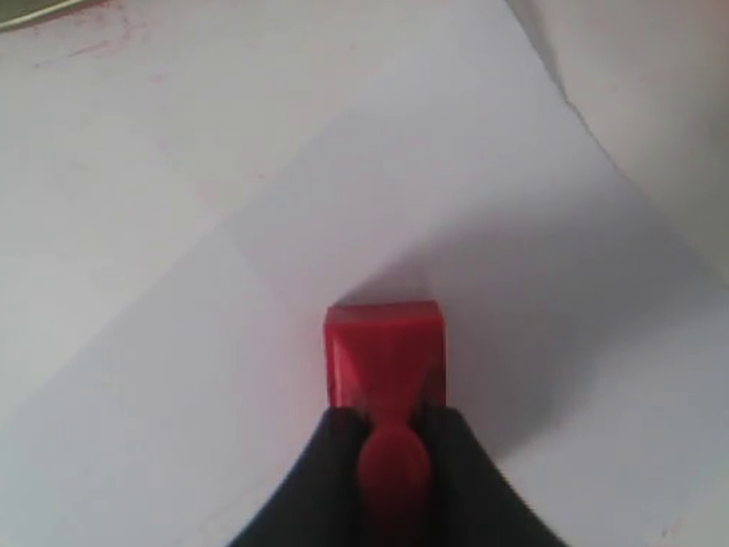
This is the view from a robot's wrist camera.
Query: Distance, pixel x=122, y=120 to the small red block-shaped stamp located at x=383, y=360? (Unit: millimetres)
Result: 60 mm
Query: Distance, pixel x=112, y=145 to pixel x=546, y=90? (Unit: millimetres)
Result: 75 mm
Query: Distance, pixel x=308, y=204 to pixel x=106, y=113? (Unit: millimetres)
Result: 37 mm
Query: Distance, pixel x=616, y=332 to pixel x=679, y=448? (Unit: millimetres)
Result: 25 mm
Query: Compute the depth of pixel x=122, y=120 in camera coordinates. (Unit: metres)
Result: 0.12 m
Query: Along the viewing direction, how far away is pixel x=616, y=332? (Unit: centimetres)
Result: 13 cm
